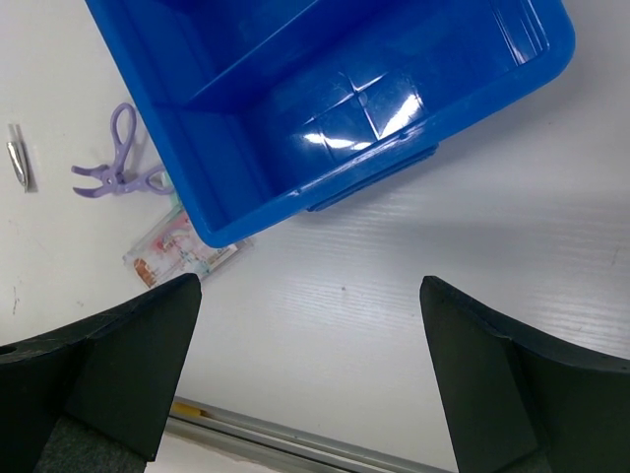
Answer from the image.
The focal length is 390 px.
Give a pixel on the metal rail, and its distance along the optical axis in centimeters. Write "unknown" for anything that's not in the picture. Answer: (296, 444), 34.3 cm
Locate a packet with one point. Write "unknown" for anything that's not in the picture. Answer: (182, 251)
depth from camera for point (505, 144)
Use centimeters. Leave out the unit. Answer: 22.8
